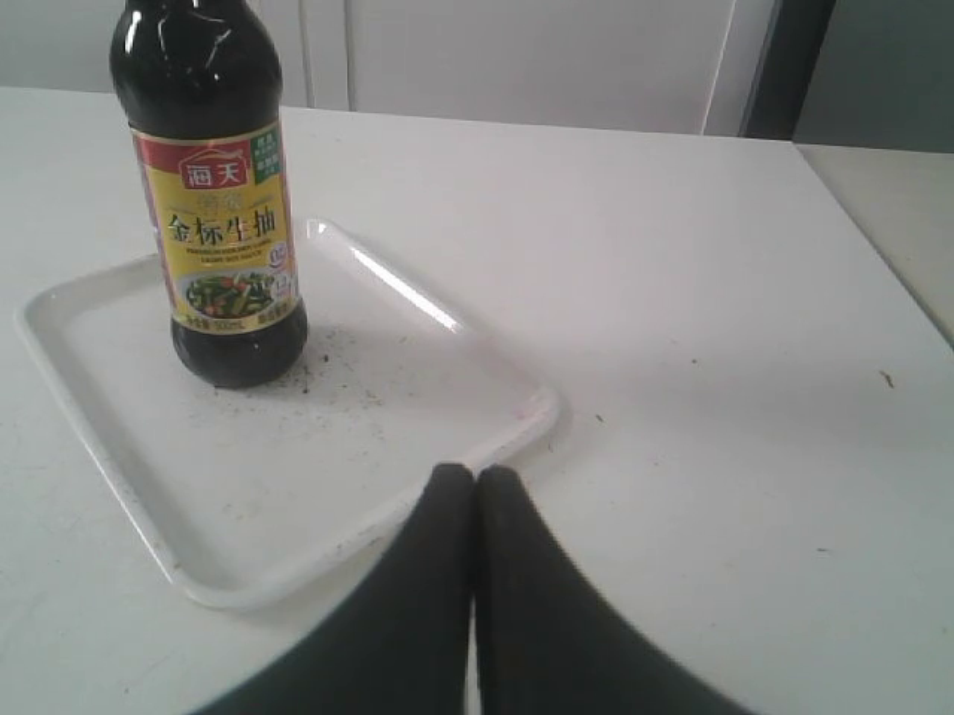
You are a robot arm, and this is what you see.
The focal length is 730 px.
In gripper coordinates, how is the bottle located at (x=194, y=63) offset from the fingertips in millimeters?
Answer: left 105 millimeters, up 67 millimeters, forward 201 millimeters
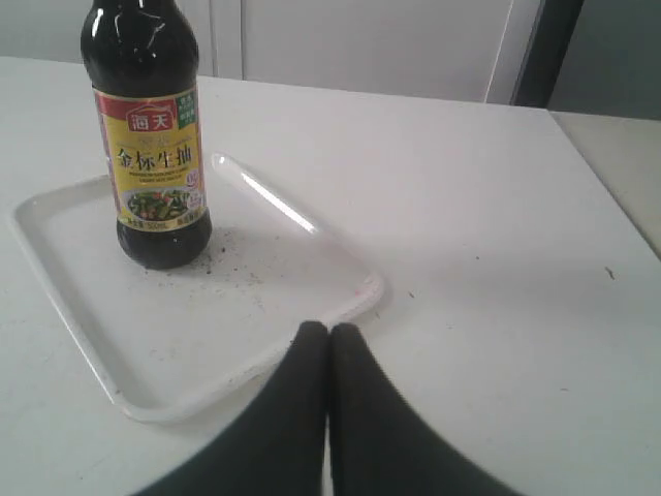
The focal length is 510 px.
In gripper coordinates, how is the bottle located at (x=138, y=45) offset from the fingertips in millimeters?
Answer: left 103 millimeters, up 66 millimeters, forward 202 millimeters
